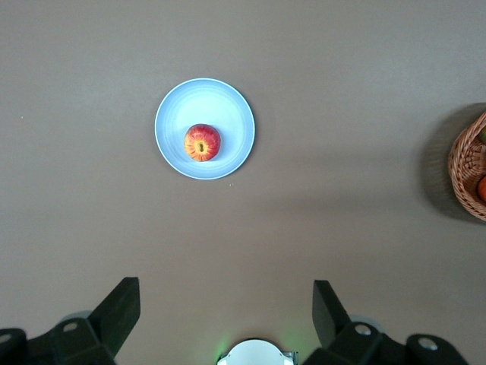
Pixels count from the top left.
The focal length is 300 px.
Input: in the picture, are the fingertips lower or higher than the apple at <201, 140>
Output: Lower.
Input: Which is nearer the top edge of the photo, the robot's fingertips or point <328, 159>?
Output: Point <328, 159>.
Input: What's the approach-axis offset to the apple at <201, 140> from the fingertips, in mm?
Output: 394 mm.
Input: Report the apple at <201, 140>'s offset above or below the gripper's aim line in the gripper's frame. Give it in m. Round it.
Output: Up 0.11 m.
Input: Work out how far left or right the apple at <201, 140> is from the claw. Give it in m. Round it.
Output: Left 0.07 m.
